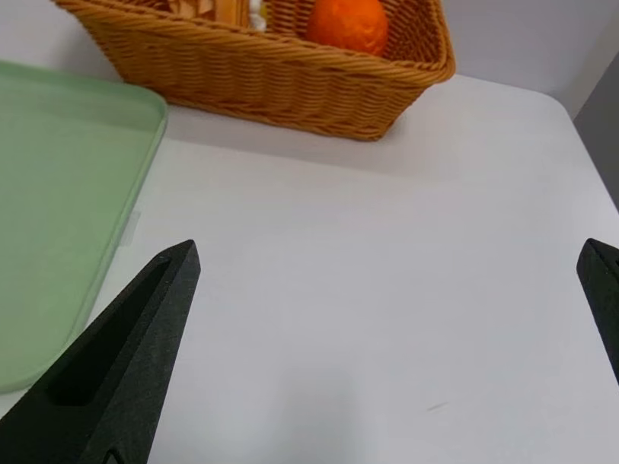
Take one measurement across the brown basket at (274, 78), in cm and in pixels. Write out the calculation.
Real span ≈ 25.6 cm
Opposite edges: (117, 69), (454, 69)
Apparent span = 454 - 117 = 337 px
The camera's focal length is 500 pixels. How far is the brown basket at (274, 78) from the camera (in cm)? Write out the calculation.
Depth = focal length * real span / apparent span = 500 * 25.6 / 337 = 38.0 cm
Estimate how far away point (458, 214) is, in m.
0.398
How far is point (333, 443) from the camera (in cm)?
25.6
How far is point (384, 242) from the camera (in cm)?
35.9
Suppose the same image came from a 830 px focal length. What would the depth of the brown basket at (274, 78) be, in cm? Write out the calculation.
Depth = focal length * real span / apparent span = 830 * 25.6 / 337 = 63.1 cm
